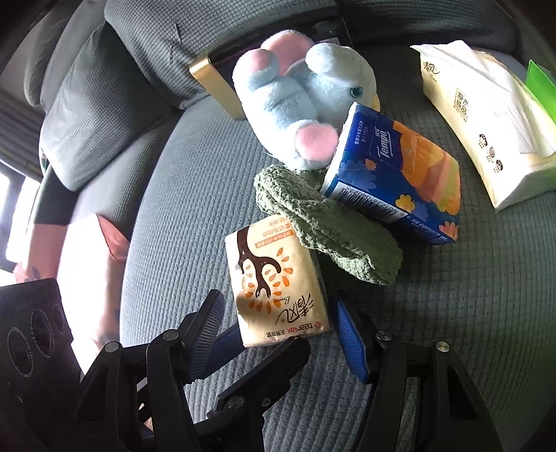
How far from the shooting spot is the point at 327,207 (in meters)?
0.09

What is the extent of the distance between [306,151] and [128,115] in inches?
17.22

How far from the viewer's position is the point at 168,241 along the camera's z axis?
216mm

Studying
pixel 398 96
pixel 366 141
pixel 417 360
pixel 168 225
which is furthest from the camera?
pixel 168 225

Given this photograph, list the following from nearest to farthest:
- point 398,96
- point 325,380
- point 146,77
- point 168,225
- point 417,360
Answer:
point 417,360
point 325,380
point 398,96
point 168,225
point 146,77

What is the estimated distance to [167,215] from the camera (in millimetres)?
234

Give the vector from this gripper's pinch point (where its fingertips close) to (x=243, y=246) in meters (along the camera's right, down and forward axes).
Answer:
(-0.021, -0.031, 0.003)

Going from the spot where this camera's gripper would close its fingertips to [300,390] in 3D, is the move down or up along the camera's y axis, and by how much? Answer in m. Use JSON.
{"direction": "down", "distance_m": 0.062}

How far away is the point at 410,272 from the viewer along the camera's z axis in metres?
0.11

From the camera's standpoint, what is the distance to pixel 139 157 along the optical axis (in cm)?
34.4

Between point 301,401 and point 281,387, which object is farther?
point 301,401

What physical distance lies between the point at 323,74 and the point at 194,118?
28.4cm

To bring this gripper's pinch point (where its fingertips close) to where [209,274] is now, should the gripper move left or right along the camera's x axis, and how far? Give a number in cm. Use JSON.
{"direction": "left", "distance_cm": 5.8}

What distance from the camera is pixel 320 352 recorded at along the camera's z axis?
0.382ft

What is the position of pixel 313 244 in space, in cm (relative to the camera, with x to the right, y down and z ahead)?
(1.5, 0.3, 8.9)

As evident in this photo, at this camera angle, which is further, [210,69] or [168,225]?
[168,225]

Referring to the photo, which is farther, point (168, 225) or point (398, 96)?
point (168, 225)

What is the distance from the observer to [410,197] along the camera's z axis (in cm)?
8.1

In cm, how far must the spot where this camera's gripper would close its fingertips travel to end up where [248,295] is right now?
1.9

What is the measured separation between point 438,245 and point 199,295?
180mm

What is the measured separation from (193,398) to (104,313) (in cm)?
24.1

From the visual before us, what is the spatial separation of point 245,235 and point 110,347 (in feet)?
0.33

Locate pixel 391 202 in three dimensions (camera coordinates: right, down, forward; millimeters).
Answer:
(50, -15, 83)

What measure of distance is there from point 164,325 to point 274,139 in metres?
0.20

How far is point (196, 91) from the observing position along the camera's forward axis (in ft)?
1.03

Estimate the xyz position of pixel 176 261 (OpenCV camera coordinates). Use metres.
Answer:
(-0.100, 0.023, 0.199)

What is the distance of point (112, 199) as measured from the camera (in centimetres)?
33.3
